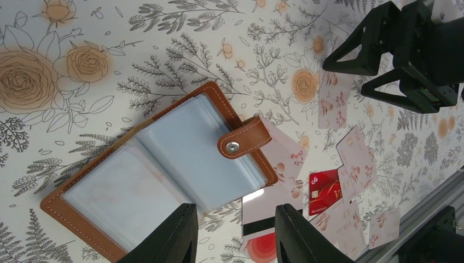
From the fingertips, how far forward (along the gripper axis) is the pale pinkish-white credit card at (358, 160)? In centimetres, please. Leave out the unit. 22
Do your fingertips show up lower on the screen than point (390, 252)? no
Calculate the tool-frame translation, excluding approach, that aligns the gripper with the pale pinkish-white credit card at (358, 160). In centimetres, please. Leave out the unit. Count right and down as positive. [18, 11]
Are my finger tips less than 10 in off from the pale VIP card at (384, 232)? no
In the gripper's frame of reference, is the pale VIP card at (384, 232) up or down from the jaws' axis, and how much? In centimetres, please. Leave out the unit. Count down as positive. 24
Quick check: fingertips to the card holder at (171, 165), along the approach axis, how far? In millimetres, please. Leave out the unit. 91
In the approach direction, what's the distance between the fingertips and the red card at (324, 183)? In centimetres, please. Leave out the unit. 18
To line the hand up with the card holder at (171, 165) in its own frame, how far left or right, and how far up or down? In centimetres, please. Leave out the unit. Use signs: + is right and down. [-5, 4]
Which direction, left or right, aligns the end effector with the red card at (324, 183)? right
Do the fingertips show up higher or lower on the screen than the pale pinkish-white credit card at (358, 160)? lower
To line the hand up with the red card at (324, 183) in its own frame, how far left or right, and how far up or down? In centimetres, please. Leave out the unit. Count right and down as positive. [12, 12]
